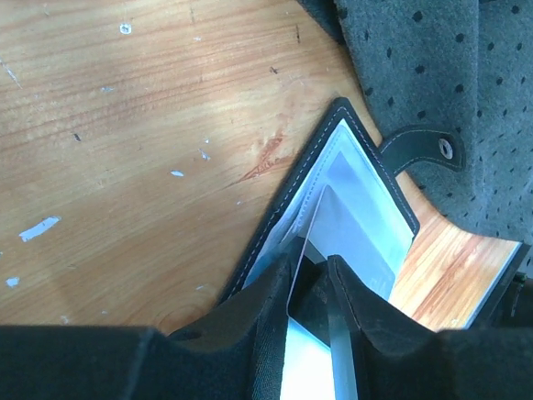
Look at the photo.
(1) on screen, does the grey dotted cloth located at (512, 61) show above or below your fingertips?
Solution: Above.
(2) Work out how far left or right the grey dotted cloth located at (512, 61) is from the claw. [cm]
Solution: Right by 11.7 centimetres.
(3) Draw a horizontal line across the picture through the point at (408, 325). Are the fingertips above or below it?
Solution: Above.
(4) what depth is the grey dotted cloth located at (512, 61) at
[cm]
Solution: ~22.8 centimetres.
